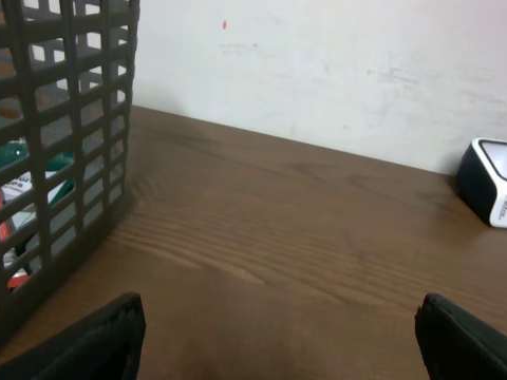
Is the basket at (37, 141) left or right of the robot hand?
left
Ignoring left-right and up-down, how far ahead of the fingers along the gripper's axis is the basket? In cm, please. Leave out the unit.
12.2
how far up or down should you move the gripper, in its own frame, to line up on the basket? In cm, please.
up 0.9
